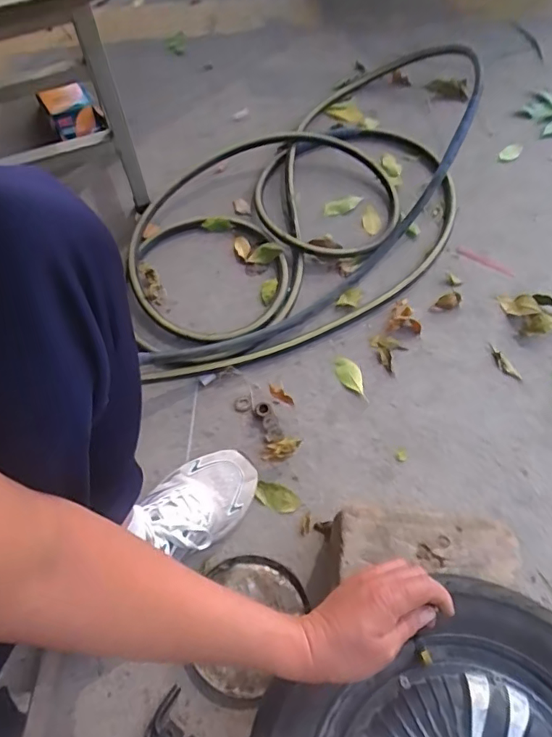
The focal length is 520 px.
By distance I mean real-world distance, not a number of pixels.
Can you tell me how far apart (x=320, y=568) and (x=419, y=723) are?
8.86 inches

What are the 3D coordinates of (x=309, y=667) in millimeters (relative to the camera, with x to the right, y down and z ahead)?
(26, 233, 401)

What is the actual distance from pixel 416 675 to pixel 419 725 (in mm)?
38

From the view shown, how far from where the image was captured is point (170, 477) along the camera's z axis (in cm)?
64.6

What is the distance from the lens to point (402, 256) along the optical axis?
0.85m

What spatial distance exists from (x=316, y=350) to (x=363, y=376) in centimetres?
8.0

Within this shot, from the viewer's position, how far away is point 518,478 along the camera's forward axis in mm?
688

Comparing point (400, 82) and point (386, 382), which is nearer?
point (386, 382)

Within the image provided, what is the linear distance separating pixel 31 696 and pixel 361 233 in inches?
30.61

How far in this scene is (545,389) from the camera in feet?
2.45

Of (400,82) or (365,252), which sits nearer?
(365,252)

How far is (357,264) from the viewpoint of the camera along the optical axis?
0.84m

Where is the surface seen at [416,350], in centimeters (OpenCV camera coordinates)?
(21.2, -2.7, 77.6)

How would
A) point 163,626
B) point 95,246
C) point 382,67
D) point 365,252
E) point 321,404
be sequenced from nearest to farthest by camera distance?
point 95,246 < point 163,626 < point 321,404 < point 365,252 < point 382,67

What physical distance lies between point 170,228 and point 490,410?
587 millimetres

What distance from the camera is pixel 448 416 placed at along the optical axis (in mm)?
731

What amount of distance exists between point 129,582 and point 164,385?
409mm

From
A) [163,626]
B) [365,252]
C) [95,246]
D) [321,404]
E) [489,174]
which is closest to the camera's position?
[95,246]

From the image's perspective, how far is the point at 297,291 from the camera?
814 mm

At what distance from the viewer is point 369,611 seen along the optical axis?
41.1 centimetres

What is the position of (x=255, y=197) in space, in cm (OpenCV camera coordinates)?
(-3.7, -30.7, 92.9)

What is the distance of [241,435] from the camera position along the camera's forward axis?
0.72 metres

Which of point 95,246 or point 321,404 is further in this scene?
point 321,404
